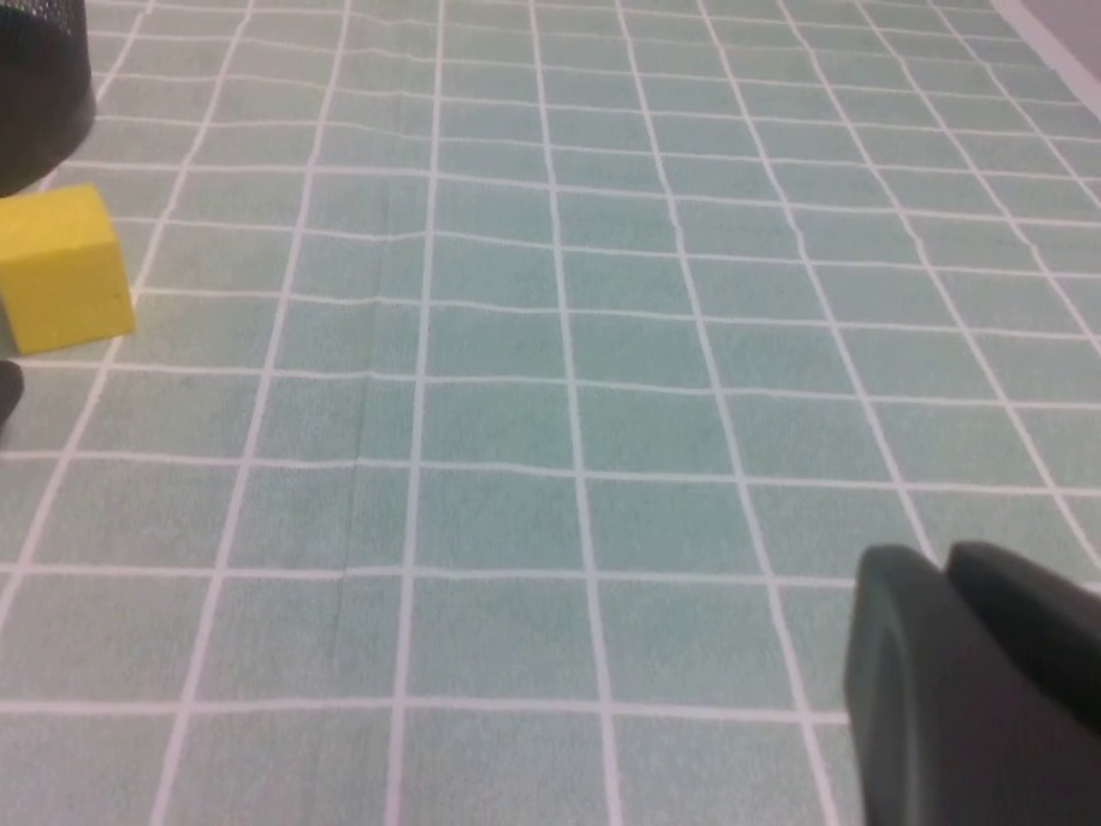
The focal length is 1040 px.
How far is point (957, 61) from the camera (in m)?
0.698
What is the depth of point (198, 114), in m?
0.529
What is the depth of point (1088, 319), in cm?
47.0
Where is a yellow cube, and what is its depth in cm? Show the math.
Location: (62, 274)
Edges: (45, 193), (74, 342)
Size in pixels = √((74 − 45)² + (342 − 193)²) = 152 px
Actual size ≈ 5.2 cm
Depth = focal length × actual size ÷ size in pixels = 1040 × 5.2 ÷ 152 = 35.6 cm
